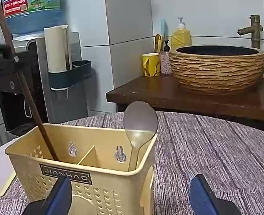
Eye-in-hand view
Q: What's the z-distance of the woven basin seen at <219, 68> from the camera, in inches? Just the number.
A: 28.0
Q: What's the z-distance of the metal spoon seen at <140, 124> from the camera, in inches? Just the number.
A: 8.7
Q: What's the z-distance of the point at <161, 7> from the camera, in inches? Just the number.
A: 45.4
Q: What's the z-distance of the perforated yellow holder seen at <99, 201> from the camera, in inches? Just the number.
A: 7.5
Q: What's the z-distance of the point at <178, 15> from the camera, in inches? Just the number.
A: 44.2
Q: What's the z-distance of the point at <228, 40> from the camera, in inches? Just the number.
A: 40.9
